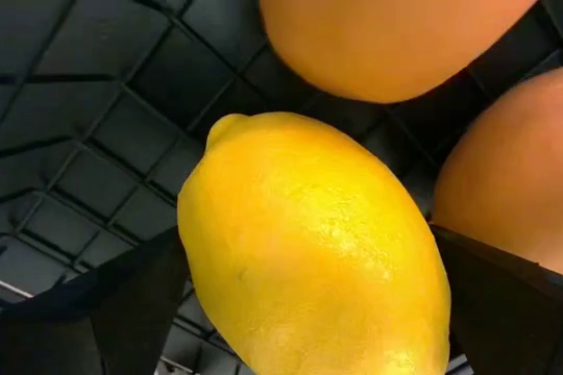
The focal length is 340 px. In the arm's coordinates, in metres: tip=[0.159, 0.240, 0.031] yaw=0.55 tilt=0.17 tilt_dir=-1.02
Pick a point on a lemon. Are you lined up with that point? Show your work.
Lemon: pixel (309, 250)
Where the gripper would land: (319, 246)
Offset right in the picture ≈ -0.005 m
Offset up in the picture ≈ 0.022 m
Picture right, in the arm's axes = (cos(yaw), sin(yaw)) = (cos(0.55), sin(0.55)) = (0.853, 0.523)
Picture up, in the arm's axes = (-sin(yaw), cos(yaw)) = (-0.523, 0.853)
Move = offset right × picture right + offset up × picture up = -0.005 × (0.853, 0.523) + 0.022 × (-0.523, 0.853) = (-0.016, 0.016) m
Goal = tip + move = (0.159, 0.240) + (-0.016, 0.016) = (0.143, 0.256) m
Length of the move = √((-0.016)² + 0.016²) = 0.023 m
Lined up (within 0.02 m)? 0.023 ≥ 0.02, so no
